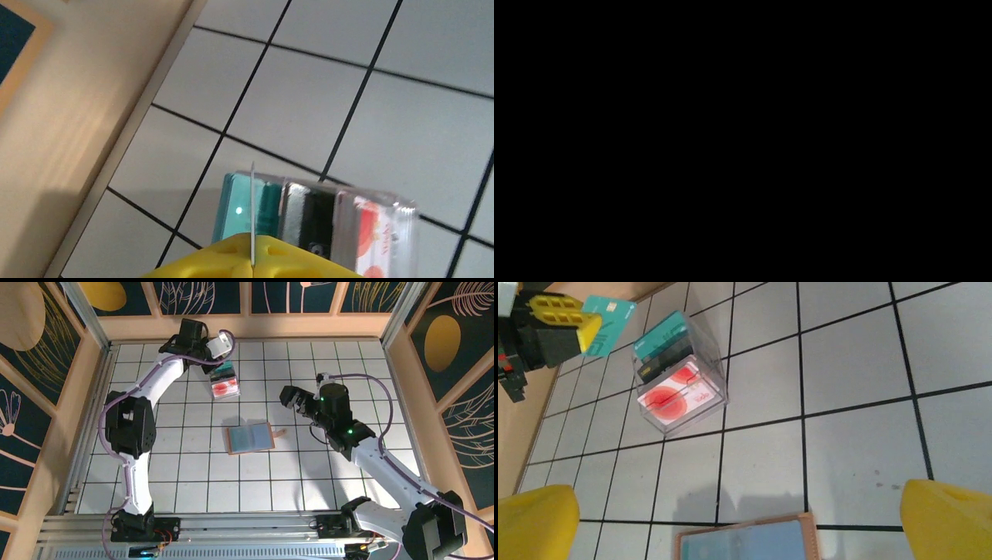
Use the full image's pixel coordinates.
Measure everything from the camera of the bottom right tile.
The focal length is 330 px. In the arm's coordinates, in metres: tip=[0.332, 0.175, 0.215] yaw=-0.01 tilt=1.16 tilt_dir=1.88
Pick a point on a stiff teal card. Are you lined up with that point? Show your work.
Stiff teal card: pixel (613, 320)
Spot straight below the gripper: (909, 556)
Offset right in the image ≈ -0.191 m
Offset up in the image ≈ 0.224 m
Image right, in the arm's axes = (cos(yaw), sin(yaw)) = (cos(-0.01), sin(-0.01)) = (1.000, -0.010)
Image up, in the arm's axes = (-sin(yaw), cos(yaw)) = (0.010, 1.000)
Move = offset right * image right + offset up * image up = -0.191 * (1.000, -0.010) + 0.224 * (0.010, 1.000) = (-0.189, 0.226) m
Goal = tip + move = (0.332, 0.175) + (-0.189, 0.226) = (0.143, 0.401) m
Length of the move = sqrt((-0.189)^2 + 0.226^2) = 0.295 m
Lined up (within 0.02 m)? 0.295 >= 0.02, so no
